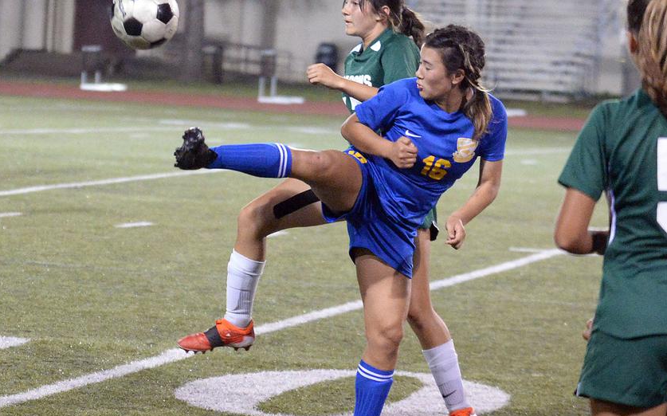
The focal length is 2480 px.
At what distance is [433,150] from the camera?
884 cm

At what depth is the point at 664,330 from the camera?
597 cm

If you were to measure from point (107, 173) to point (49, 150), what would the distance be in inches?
168

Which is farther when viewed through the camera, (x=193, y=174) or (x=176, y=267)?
(x=193, y=174)

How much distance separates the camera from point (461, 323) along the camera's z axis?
551 inches

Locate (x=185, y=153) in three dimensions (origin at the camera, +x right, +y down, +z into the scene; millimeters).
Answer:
(-498, -184, 8337)

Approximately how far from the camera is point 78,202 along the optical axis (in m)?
21.9

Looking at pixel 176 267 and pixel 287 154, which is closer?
pixel 287 154

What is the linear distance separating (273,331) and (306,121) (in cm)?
3338

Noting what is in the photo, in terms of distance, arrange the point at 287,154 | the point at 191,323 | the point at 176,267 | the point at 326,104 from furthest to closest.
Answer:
the point at 326,104
the point at 176,267
the point at 191,323
the point at 287,154

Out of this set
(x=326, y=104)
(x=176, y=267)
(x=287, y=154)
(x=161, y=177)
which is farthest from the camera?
(x=326, y=104)

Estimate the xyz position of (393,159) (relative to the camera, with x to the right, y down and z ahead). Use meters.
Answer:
(0.21, -0.17, 8.74)

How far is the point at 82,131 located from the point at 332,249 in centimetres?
1844

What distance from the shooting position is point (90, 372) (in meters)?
10.9

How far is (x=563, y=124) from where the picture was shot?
52.8 meters

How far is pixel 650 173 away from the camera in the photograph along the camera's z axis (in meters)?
6.03

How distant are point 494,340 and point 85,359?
107 inches

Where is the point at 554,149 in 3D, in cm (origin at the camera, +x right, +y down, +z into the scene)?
(353, -94, 3959)

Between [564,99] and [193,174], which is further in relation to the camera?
[564,99]

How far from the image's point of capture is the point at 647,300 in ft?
19.8

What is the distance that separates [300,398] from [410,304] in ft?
3.48

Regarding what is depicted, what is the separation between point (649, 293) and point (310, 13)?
73.1 m

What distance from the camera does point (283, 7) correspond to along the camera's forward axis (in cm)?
7995
